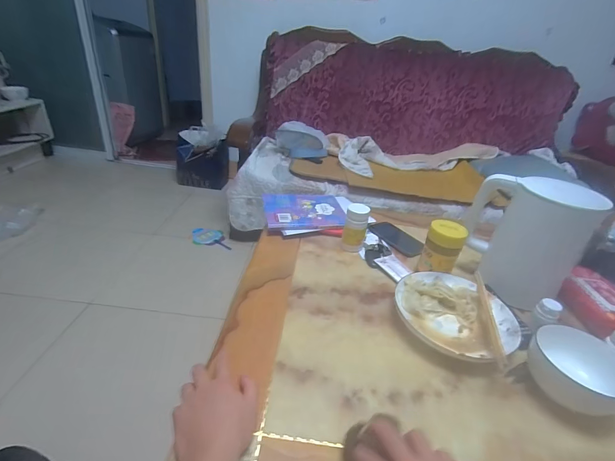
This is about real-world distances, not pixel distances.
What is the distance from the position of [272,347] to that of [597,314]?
1.991 ft

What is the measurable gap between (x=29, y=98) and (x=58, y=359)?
1.917 meters

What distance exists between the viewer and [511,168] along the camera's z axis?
158.3 cm

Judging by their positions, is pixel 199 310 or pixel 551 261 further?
pixel 199 310

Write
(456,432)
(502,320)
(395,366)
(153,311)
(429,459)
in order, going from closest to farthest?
1. (429,459)
2. (456,432)
3. (395,366)
4. (502,320)
5. (153,311)

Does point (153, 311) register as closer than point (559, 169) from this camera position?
Yes

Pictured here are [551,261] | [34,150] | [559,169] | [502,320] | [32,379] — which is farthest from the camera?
[34,150]

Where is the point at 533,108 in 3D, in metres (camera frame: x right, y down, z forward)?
(1.220, -0.660, 1.725)

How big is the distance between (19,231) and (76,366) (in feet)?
2.380

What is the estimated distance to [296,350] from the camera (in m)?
0.497

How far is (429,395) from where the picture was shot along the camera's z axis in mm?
459

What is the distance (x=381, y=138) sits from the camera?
1801 mm

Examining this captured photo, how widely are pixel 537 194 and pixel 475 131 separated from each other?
1.296m

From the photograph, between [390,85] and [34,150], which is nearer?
[390,85]

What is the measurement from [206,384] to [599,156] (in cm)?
237.3

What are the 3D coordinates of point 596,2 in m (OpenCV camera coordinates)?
(1.462, -1.153, 1.616)

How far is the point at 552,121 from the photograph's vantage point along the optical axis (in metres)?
1.700

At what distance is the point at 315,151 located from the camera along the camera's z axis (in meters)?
1.610

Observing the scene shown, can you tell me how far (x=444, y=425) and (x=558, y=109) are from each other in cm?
188.9

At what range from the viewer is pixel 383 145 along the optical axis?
5.939 ft

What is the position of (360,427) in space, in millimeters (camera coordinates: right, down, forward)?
(65, 238, 386)

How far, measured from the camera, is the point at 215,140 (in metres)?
1.959

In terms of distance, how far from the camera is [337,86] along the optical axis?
1.730 metres
